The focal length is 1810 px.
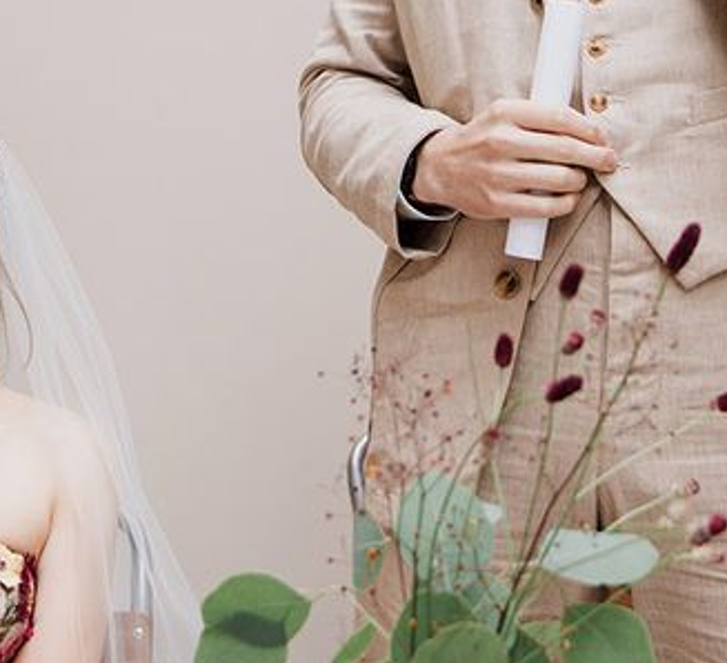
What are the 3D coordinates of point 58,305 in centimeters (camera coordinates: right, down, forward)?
(-35, -3, 210)

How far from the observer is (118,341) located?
9.34 ft

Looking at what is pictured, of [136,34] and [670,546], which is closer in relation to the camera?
[670,546]

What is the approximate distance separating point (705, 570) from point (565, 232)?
369 millimetres

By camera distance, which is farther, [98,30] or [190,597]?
[98,30]

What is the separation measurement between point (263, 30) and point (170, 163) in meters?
0.25

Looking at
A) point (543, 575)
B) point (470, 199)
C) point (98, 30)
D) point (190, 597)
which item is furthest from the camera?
point (98, 30)

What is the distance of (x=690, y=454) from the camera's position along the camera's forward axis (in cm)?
185

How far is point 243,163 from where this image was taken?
113 inches

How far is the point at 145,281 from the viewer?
2.85 m

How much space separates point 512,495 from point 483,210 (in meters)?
0.29

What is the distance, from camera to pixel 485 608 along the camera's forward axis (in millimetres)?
969

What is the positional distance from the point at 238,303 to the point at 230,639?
6.35 ft

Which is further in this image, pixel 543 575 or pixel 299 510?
pixel 299 510

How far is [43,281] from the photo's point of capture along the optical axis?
2081 mm

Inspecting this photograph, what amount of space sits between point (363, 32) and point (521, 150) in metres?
0.39

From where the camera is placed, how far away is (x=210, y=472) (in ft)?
9.42

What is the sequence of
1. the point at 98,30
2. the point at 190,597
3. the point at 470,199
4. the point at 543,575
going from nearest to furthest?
the point at 543,575 < the point at 470,199 < the point at 190,597 < the point at 98,30

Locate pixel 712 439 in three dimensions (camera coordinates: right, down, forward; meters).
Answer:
(0.35, 0.11, 1.85)

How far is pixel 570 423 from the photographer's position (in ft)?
5.98

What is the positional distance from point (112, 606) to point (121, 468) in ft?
0.56

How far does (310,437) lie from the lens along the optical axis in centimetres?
289

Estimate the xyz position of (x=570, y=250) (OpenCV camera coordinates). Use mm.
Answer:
(210, -81, 1861)
